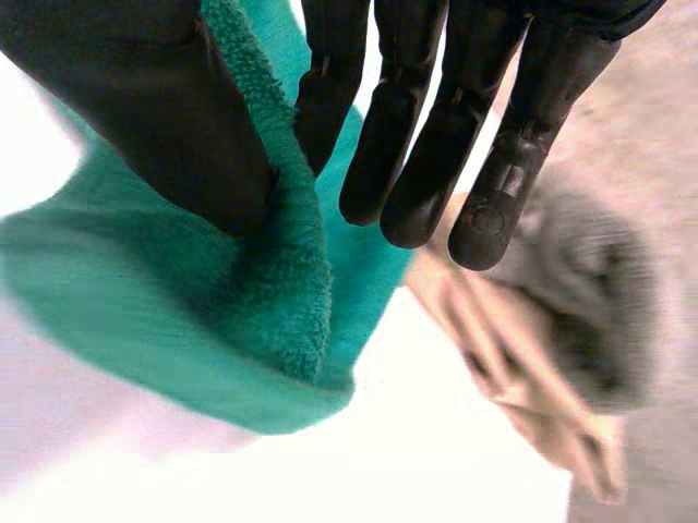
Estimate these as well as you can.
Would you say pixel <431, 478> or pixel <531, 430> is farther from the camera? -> Pixel <531, 430>.
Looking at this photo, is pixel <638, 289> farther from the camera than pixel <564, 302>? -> No.
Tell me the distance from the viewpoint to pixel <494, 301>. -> 30.5 centimeters.
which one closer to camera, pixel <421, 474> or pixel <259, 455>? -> Pixel <259, 455>.
